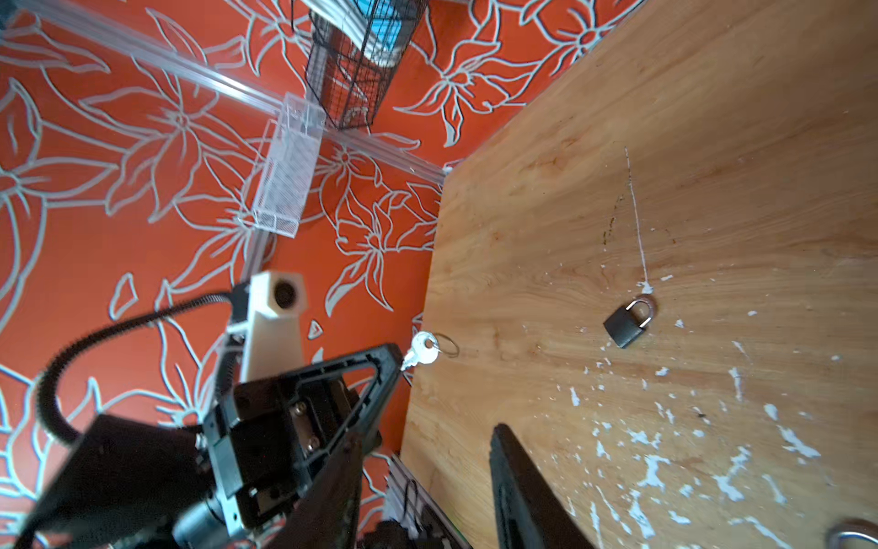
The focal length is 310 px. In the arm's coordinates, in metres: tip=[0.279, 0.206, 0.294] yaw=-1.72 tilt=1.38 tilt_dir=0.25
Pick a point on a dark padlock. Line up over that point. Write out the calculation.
Dark padlock: at (623, 326)
Spot straight below the gripper: (827, 476)
Error right in the image ≈ -0.074 m
Error up in the image ≈ 0.128 m
Image right, in the arm's axes = (cos(yaw), sin(yaw)) = (cos(-1.72), sin(-1.72)) = (-0.149, -0.989)
Image up, in the arm's axes = (-sin(yaw), cos(yaw)) = (0.989, -0.149)
Move = error right · image right + error up · image up = -0.074 · (-0.149, -0.989) + 0.128 · (0.989, -0.149) = (0.138, 0.054) m
Target = tip + move = (0.279, 0.206) + (0.138, 0.054) = (0.417, 0.260) m
Length of the move = √(0.138² + 0.054²) = 0.148 m
Lined up before the move (within 0.02 m)? 0.148 ≥ 0.02, so no
